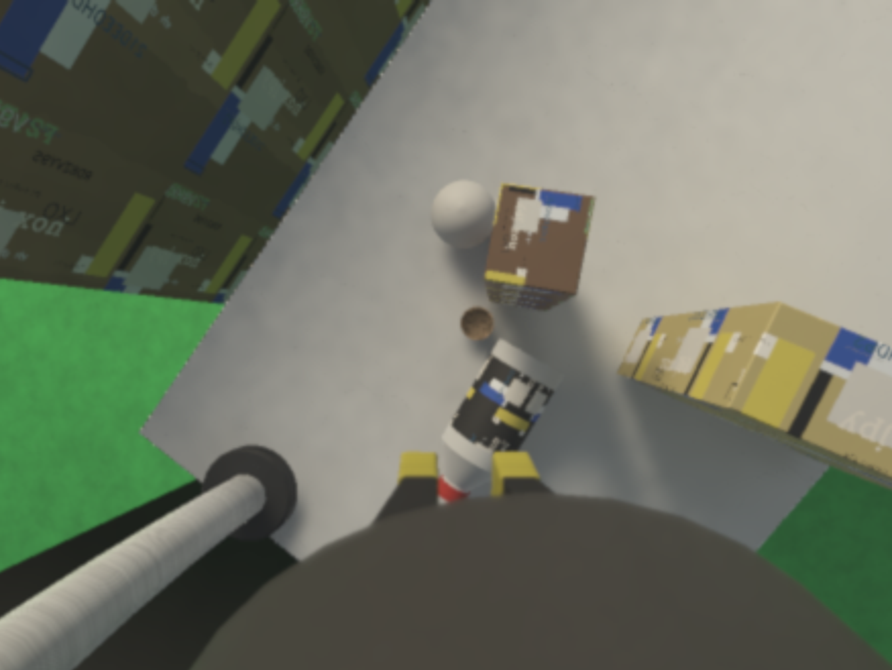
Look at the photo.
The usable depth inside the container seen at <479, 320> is 1 cm.
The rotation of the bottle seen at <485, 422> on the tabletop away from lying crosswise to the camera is 60°.
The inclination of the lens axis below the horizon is 85°.
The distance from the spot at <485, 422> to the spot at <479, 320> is 10 cm.
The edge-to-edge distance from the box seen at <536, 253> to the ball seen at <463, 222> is 1 cm.
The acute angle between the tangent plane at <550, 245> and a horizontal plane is 0°.
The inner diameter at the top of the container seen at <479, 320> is 3 cm.
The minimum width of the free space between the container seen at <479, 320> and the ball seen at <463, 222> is 5 cm.
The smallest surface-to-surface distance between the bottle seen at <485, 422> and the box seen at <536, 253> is 3 cm.
